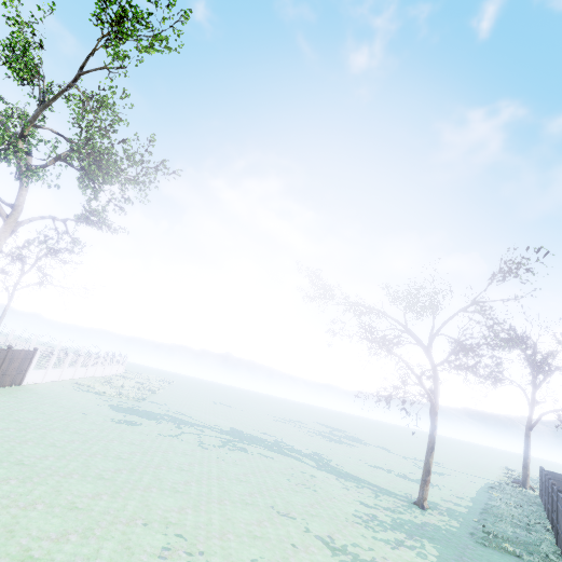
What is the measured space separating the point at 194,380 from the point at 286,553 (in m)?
71.0

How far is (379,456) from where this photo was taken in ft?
107

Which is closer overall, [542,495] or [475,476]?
[542,495]

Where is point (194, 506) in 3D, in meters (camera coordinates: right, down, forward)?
(-2.75, 7.38, 11.78)

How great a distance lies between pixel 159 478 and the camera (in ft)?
44.6

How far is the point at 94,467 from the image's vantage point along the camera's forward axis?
13238 millimetres

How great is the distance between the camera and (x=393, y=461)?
31.9m

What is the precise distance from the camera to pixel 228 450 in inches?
802

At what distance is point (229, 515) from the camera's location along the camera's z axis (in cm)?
1170

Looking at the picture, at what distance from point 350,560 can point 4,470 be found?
35.4 ft

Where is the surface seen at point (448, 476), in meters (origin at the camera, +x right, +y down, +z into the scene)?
(15.10, 17.47, 30.47)

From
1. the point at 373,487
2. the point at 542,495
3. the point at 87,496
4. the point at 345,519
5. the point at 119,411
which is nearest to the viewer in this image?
the point at 87,496

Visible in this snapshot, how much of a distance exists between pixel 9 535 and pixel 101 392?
25567 millimetres

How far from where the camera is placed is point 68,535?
28.3 ft

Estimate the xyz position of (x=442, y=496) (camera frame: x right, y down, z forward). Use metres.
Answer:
(10.47, 13.82, 21.88)

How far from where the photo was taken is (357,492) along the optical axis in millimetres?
18254

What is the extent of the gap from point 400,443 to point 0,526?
49317mm

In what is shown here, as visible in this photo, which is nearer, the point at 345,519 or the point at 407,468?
the point at 345,519

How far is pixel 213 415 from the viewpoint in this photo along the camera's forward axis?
33.5 m

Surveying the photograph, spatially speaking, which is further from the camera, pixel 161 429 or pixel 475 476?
pixel 475 476

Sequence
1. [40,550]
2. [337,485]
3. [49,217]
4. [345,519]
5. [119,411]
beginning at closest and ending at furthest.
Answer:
[40,550]
[345,519]
[337,485]
[119,411]
[49,217]

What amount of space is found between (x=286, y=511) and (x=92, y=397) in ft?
67.5

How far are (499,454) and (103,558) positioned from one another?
299 ft
